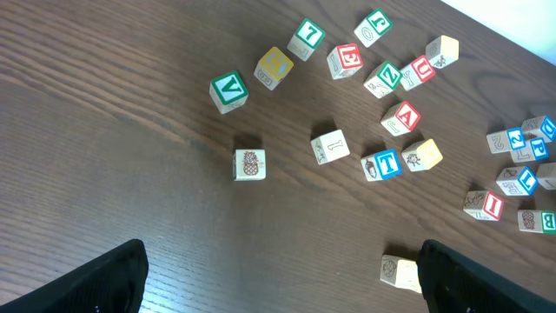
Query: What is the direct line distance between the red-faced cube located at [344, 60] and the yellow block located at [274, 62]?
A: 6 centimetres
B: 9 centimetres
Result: B
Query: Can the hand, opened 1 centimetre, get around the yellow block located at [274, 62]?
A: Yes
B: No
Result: B
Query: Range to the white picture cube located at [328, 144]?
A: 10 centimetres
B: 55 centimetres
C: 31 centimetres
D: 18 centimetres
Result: C
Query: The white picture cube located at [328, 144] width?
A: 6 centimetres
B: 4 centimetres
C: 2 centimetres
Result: B
